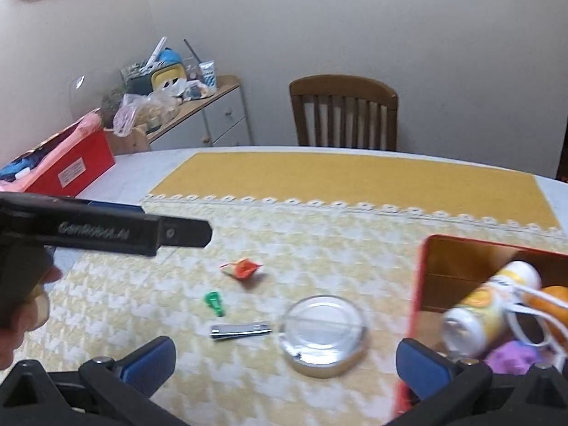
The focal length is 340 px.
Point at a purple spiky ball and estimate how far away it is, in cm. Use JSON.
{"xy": [512, 358], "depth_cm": 19.6}
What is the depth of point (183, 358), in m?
0.31
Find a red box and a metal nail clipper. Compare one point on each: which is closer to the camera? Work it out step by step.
Red box: pixel (75, 168), depth: about 65.1 cm
Metal nail clipper: pixel (241, 331), depth: about 31.7 cm
Depths: 31.7 < 65.1
Closer: metal nail clipper
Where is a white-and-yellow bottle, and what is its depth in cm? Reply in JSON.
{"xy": [484, 306], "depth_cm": 23.7}
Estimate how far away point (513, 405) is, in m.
0.06
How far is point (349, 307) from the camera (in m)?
0.30
